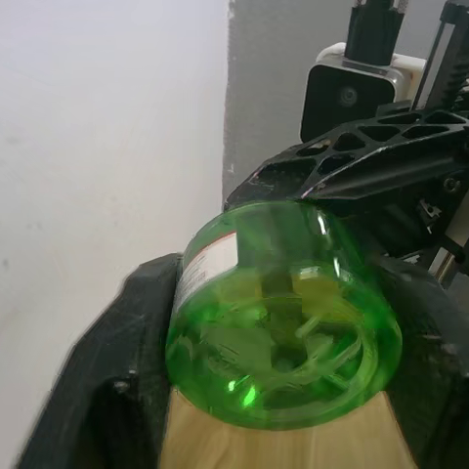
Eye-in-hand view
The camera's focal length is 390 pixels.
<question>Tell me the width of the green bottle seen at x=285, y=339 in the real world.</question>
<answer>The green bottle seen at x=285, y=339: about 4.0 centimeters.</answer>
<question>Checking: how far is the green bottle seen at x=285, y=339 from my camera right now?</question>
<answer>Maybe 7.3 centimeters.</answer>
